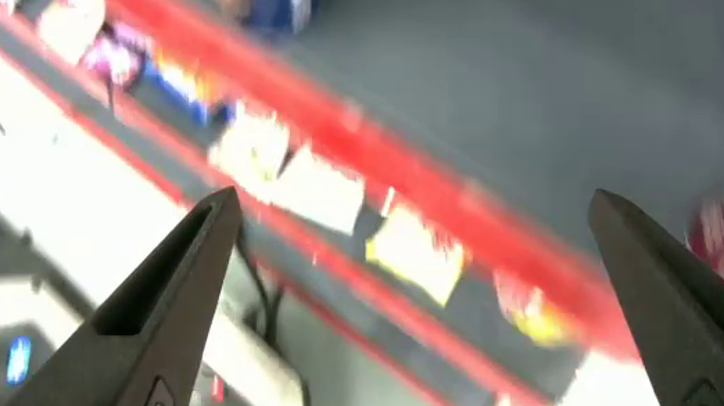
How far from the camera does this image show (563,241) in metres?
0.223

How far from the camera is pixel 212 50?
30.0 cm

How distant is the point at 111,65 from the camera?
2.552 feet

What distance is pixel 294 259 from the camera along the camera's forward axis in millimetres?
1095

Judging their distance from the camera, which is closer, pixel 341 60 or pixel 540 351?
pixel 341 60

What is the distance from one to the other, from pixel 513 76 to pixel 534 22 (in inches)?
1.77

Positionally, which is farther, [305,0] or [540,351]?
[540,351]

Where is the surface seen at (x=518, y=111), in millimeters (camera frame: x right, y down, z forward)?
(86, -50, 247)

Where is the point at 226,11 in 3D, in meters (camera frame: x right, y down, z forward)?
(-0.083, -0.117, 0.285)

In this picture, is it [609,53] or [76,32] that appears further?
[76,32]

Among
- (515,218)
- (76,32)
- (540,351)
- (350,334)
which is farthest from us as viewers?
(350,334)

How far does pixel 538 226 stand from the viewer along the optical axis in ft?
0.743

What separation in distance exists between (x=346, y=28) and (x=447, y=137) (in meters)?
0.091

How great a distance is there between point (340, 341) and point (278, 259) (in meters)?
0.249

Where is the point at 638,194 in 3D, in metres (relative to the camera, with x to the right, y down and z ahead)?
(0.143, -0.004, 0.228)

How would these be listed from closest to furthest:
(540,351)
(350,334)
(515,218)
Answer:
(515,218)
(540,351)
(350,334)

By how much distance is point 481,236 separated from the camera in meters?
0.252

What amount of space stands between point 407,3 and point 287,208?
0.453 metres

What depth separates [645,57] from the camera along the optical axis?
266 mm

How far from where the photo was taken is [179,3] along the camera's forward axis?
30.1 centimetres

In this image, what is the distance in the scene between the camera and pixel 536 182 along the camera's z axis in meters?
0.229

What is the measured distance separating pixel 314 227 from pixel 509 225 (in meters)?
0.472

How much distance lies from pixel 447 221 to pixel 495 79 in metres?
0.084
